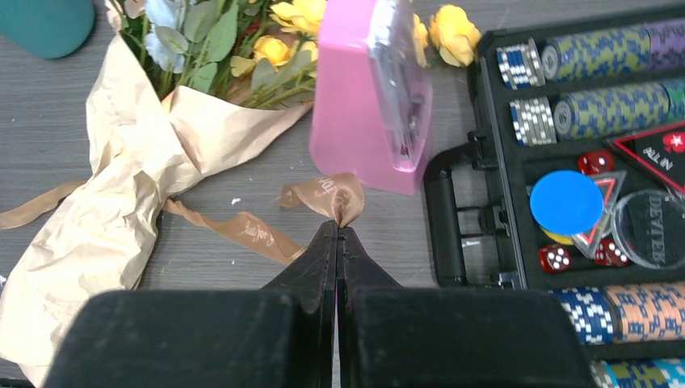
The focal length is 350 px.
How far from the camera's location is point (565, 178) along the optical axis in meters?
0.268

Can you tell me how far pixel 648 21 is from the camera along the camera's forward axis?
0.283m

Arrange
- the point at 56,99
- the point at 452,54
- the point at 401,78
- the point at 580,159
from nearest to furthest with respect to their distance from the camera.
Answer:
1. the point at 401,78
2. the point at 580,159
3. the point at 452,54
4. the point at 56,99

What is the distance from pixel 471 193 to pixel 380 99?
0.179m

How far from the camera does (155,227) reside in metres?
0.353

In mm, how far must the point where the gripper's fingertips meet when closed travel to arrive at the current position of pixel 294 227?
208

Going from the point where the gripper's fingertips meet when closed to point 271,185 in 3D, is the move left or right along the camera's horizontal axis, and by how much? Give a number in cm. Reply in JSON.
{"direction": "left", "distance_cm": 7.2}

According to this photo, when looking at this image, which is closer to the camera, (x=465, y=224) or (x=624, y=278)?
(x=624, y=278)

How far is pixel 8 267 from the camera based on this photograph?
1.263 feet

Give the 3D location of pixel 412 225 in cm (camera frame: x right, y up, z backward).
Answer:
(6.5, -2.9, -33.7)

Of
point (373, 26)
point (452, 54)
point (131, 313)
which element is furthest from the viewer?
point (452, 54)

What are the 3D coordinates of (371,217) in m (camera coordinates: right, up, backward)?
(0.026, -0.021, -0.344)

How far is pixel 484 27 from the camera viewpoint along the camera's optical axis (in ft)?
1.193

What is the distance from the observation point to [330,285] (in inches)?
3.35

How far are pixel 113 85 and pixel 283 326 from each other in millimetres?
373

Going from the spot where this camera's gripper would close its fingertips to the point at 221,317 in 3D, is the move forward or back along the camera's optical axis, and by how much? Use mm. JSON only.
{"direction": "back", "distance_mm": 116}

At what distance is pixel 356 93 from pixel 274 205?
194 millimetres

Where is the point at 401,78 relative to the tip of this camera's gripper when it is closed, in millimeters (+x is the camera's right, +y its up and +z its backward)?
(35, 83, -48)

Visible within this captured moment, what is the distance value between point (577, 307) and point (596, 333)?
0.020 metres

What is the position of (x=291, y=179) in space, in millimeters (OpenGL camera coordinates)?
(-55, 16, -361)

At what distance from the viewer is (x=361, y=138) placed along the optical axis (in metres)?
0.247

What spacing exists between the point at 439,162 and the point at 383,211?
71 mm

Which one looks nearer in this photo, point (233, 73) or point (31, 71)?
point (233, 73)

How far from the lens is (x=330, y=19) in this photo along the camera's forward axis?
164 mm

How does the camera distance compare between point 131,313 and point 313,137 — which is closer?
point 131,313

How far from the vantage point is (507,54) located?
0.291 meters

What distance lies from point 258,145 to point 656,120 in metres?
0.331
